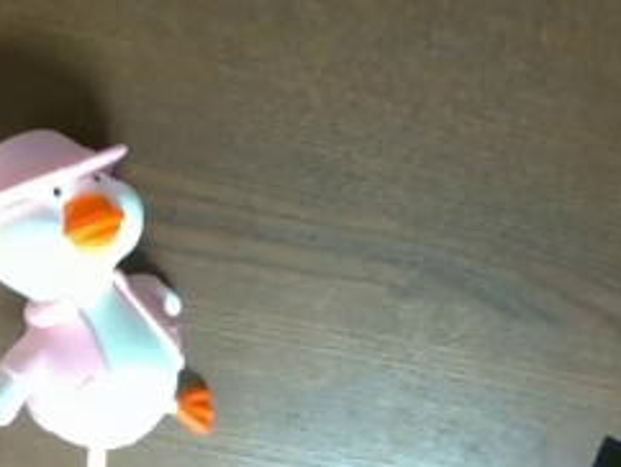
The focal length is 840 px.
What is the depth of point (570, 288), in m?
0.317
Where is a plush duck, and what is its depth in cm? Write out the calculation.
Position in the image: (44, 224)
Endpoints: (11, 140), (116, 446)
Span in the image = √((116 − 11)² + (446 − 140)²) = 324 px
True span ≈ 10.2 cm
Depth = focal length × true span ÷ span in the image = 840 × 10.2 ÷ 324 = 26.4 cm
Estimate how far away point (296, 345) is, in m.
0.311
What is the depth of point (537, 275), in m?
0.315
